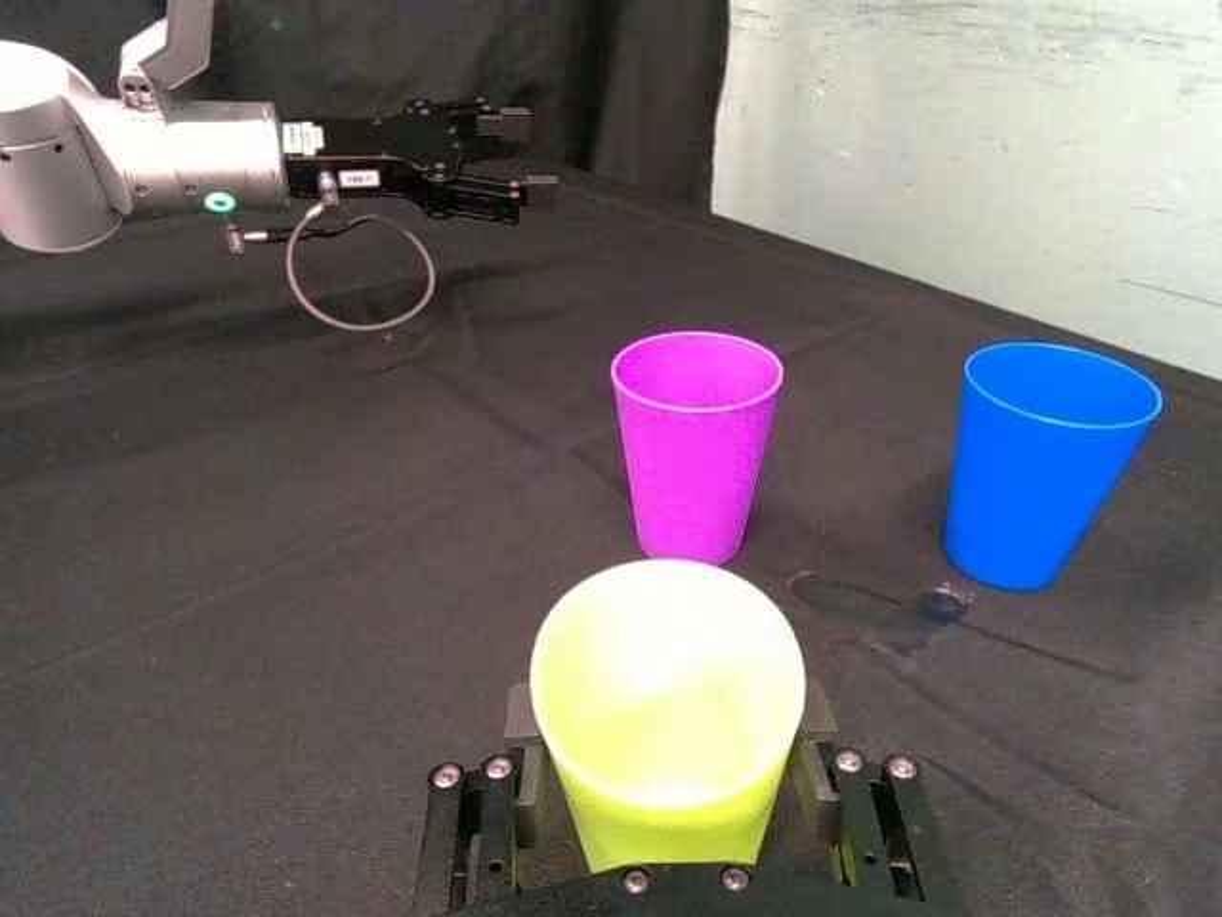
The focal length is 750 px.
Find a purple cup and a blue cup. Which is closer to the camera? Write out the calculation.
Purple cup: at (697, 392), depth: about 31.7 cm
Blue cup: at (1024, 469), depth: about 25.9 cm
Depths: 25.9 < 31.7
Answer: blue cup
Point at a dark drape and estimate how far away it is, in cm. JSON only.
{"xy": [617, 77], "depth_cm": 92.0}
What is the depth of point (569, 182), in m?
0.81
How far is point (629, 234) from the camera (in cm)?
67.1
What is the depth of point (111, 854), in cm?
21.6
